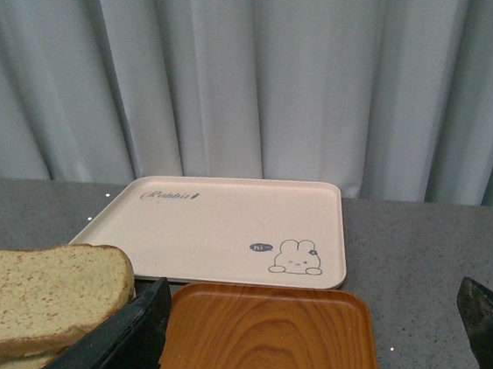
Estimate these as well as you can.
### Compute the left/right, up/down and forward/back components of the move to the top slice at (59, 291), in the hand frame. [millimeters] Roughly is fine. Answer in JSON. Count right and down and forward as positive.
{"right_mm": -215, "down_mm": 162, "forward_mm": 166}

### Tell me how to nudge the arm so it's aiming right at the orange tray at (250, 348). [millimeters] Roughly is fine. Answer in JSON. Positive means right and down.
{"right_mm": -38, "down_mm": 229}

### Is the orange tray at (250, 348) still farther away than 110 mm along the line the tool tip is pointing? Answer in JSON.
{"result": true}

